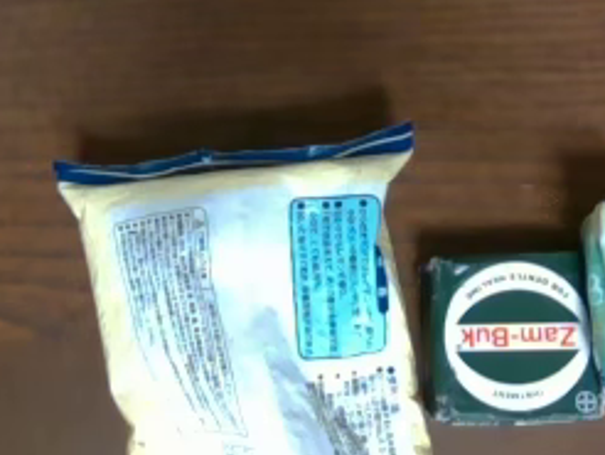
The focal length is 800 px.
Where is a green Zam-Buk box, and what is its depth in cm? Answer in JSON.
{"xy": [505, 311], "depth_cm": 29.8}
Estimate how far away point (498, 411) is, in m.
0.296
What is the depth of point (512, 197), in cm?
32.9
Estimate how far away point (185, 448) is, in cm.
28.9
